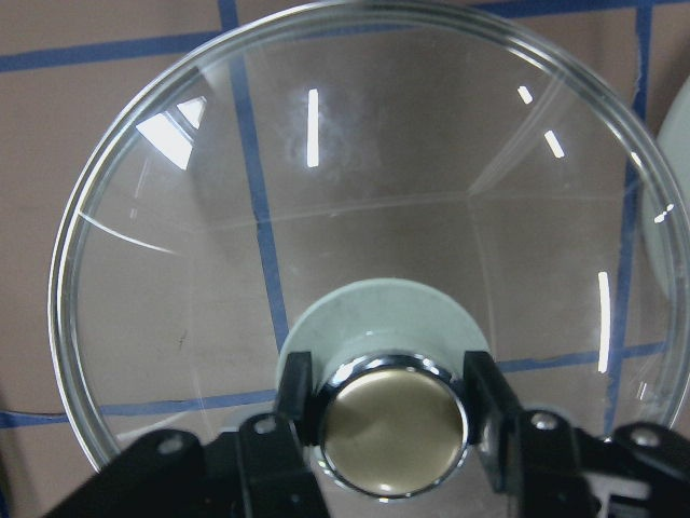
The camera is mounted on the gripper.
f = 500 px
| pixel <31, 254> depth | 32 cm |
| pixel <427, 424>/pixel <141, 412> closer to camera | pixel <427, 424> |
| point-to-point distance pixel <31, 254>–pixel <335, 113> | 22 cm |
| pixel <274, 95> depth from viewpoint | 29 cm |
